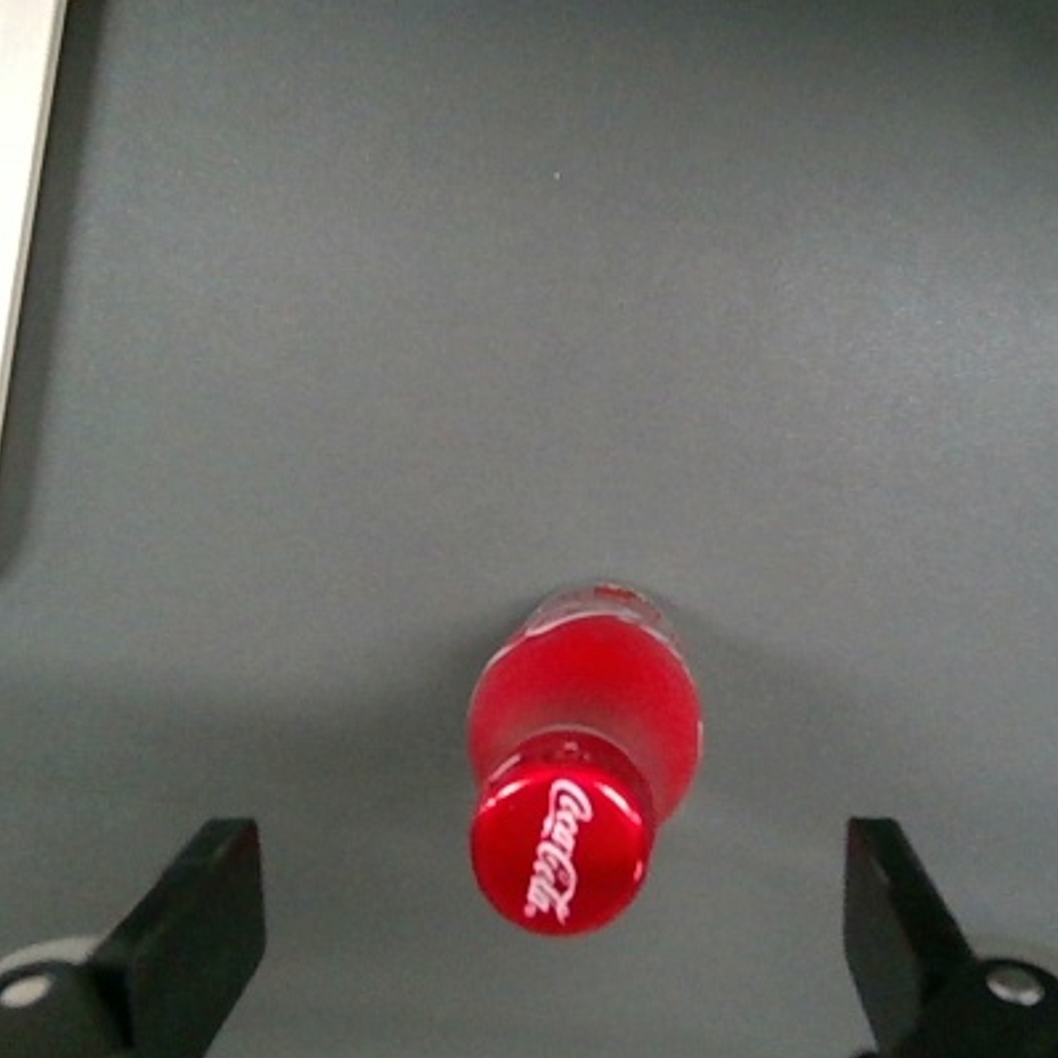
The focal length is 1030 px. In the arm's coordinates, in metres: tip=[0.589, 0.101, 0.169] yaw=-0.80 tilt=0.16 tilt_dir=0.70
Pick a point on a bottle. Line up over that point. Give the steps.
Bottle: pixel (571, 788)
Going straight down, the gripper lands at: (542, 839)
Error right in the picture ≈ 0.005 m
Error up in the picture ≈ 0.009 m
Picture right, in the arm's axes = (cos(yaw), sin(yaw)) = (cos(-0.80), sin(-0.80)) = (0.697, -0.717)
Picture up, in the arm's axes = (-sin(yaw), cos(yaw)) = (0.717, 0.697)
Move = error right · picture right + error up · picture up = 0.005 · (0.697, -0.717) + 0.009 · (0.717, 0.697) = (0.010, 0.003) m
Target = tip + move = (0.589, 0.101) + (0.010, 0.003) = (0.599, 0.104) m
Distance to move = √(0.010² + 0.003²) = 0.010 m
Lined up before moving (within 0.02 m)? 0.010 < 0.02, so yes
